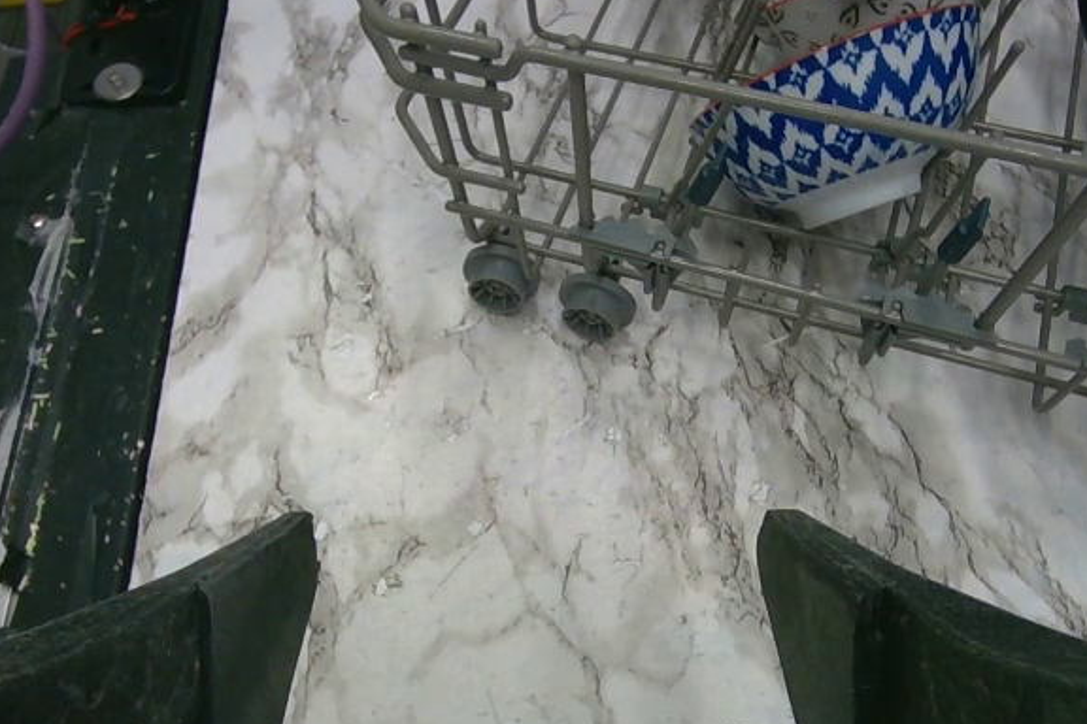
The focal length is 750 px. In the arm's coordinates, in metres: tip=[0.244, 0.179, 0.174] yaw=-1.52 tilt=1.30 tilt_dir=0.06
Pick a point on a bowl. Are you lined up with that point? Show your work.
Bowl: at (904, 70)
Going straight down, the gripper lands at: (566, 645)
Error right in the picture ≈ 0.124 m
Error up in the picture ≈ 0.174 m
Picture right, in the arm's axes = (cos(yaw), sin(yaw)) = (cos(-1.52), sin(-1.52)) = (0.051, -0.999)
Picture up, in the arm's axes = (-sin(yaw), cos(yaw)) = (0.999, 0.051)
Move = error right × picture right + error up × picture up = 0.124 × (0.051, -0.999) + 0.174 × (0.999, 0.051) = (0.180, -0.115) m
Goal = tip + move = (0.244, 0.179) + (0.180, -0.115) = (0.424, 0.064) m
Distance to move = √(0.180² + (-0.115)²) = 0.214 m
Lined up (within 0.02 m)? 0.214 ≥ 0.02, so no
